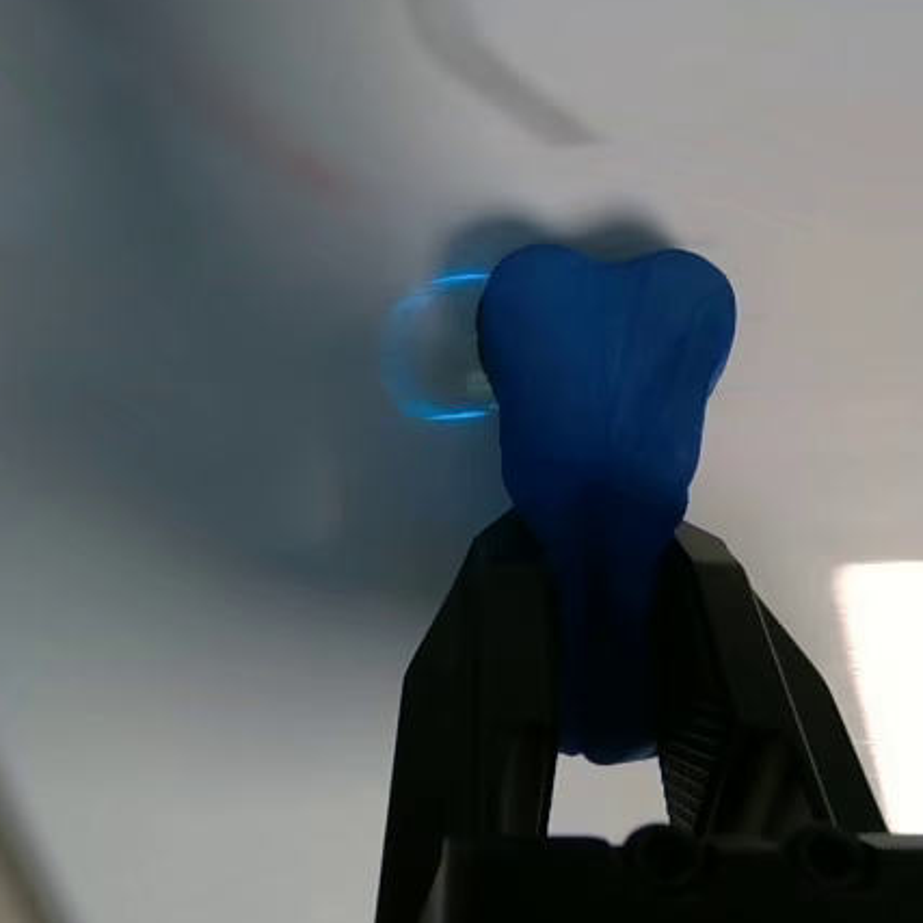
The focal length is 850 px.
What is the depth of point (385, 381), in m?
0.15
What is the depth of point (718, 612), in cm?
10.7
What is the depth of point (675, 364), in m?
0.12
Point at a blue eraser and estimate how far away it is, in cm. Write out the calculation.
Position in the image: (604, 355)
Edge pixels: (585, 757), (609, 262)
Apparent size = √((609 − 585)² + (757 − 262)²) = 496 px
Real size ≈ 7.2 cm
Depth = focal length × real size ÷ apparent size = 850 × 7.2 ÷ 496 = 12.3 cm
